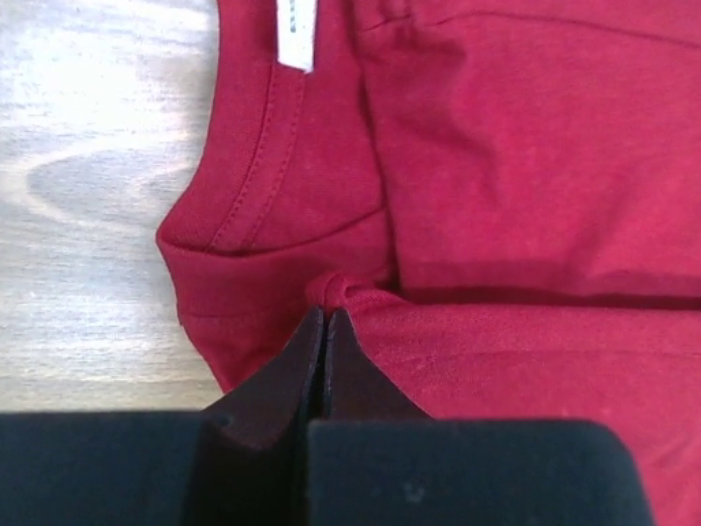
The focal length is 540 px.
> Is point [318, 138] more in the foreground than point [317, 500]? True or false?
False.
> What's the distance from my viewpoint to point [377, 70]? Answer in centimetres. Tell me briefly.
Close to 16.4 cm.
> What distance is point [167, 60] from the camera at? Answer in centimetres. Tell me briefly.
Close to 15.3 cm.
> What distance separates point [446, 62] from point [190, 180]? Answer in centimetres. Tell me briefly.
About 8.7 cm, straight-line.
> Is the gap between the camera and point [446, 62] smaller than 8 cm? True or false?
False.
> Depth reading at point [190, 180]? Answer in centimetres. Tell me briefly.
Estimated at 16.4 cm.
